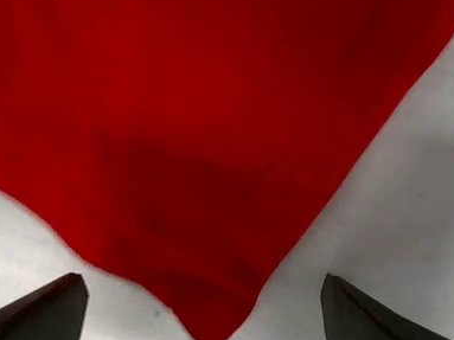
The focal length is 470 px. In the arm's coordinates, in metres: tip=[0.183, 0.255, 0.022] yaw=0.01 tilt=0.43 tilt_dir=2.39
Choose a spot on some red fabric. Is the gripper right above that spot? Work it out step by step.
Red fabric: at (173, 98)
Going straight down, the gripper lands at: (212, 271)
Gap right in the picture ≈ -0.010 m
Gap up in the picture ≈ 0.058 m
Picture right, in the arm's axes = (cos(yaw), sin(yaw)) = (cos(0.01), sin(0.01)) = (1.000, 0.010)
Picture up, in the arm's axes = (-sin(yaw), cos(yaw)) = (-0.010, 1.000)
Move = gap right * picture right + gap up * picture up = -0.010 * (1.000, 0.010) + 0.058 * (-0.010, 1.000) = (-0.011, 0.058) m
Goal = tip + move = (0.183, 0.255) + (-0.011, 0.058) = (0.172, 0.313) m
Distance to move = sqrt((-0.011)^2 + 0.058^2) = 0.059 m
Lined up (within 0.02 m)? 0.059 >= 0.02, so no
